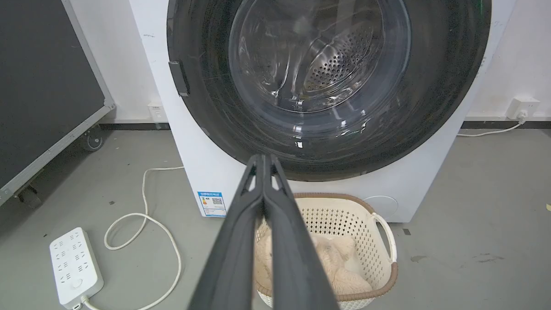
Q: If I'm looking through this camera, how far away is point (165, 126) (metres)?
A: 1.154 m from the camera.
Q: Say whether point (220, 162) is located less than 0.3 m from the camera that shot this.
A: Nope
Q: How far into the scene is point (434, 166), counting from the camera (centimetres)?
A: Roughly 50.9 cm.
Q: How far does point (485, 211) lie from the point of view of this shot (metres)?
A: About 0.695 m.
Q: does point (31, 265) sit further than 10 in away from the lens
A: Yep
